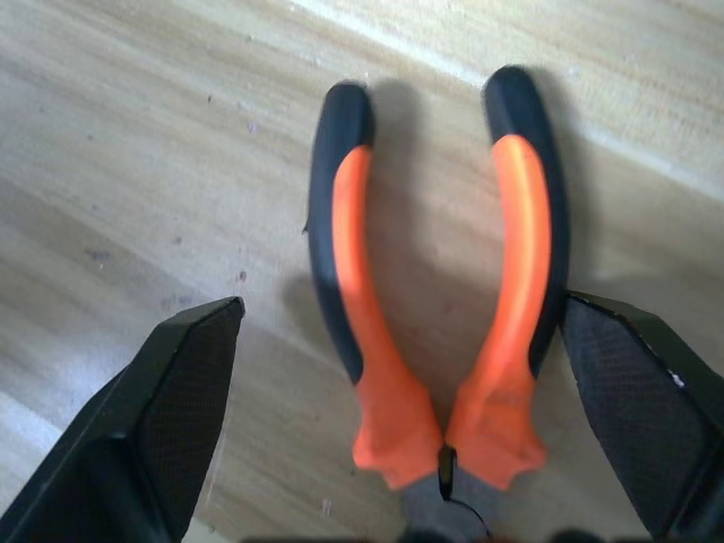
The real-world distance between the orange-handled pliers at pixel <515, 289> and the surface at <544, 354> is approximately 1.6 centimetres.
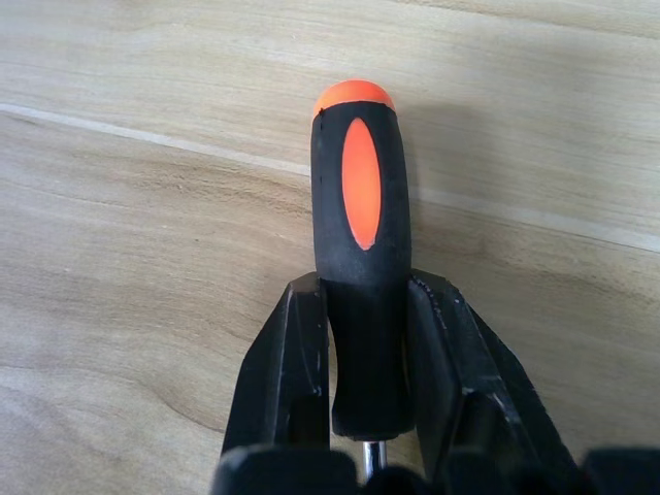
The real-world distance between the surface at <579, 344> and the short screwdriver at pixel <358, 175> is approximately 7.2 centimetres.
